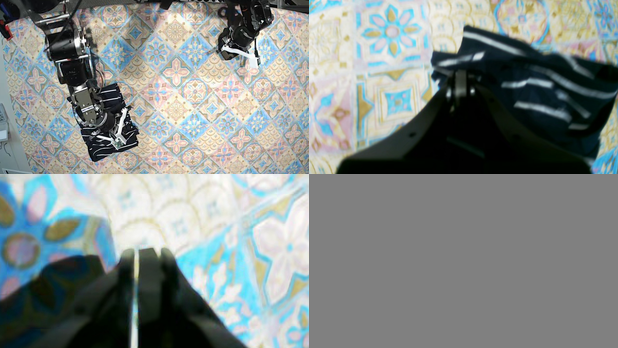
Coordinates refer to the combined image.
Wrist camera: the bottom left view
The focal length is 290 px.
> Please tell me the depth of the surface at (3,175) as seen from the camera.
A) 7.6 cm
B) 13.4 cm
B
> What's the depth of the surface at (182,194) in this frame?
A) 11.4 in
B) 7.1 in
B
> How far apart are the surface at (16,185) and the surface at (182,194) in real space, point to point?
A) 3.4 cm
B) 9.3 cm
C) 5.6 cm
B
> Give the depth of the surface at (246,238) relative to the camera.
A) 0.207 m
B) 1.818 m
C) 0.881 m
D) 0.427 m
A
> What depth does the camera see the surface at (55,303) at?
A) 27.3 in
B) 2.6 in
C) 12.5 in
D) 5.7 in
D
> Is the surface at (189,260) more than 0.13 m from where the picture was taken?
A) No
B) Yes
B
